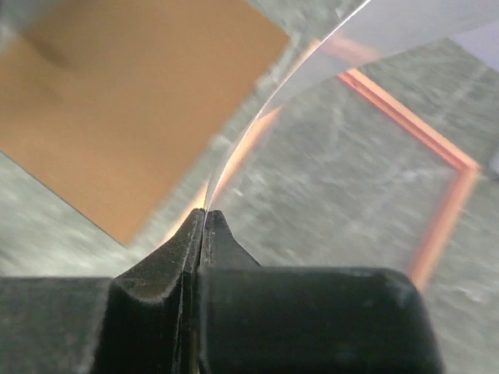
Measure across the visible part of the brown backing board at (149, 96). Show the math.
Real size ≈ 29.7 cm
Edges: (46, 14), (207, 143)
Size in the image = √((207 − 46)² + (143 − 14)²) = 206 px
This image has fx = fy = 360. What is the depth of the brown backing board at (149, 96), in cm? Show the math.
Depth = focal length × real size / size in the image = 360 × 29.7 / 206 = 51.9 cm
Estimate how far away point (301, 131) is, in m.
0.555
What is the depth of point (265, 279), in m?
0.034
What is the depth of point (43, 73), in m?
0.502
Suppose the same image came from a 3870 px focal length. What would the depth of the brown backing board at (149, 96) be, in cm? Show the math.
Depth = focal length × real size / size in the image = 3870 × 29.7 / 206 = 558.0 cm
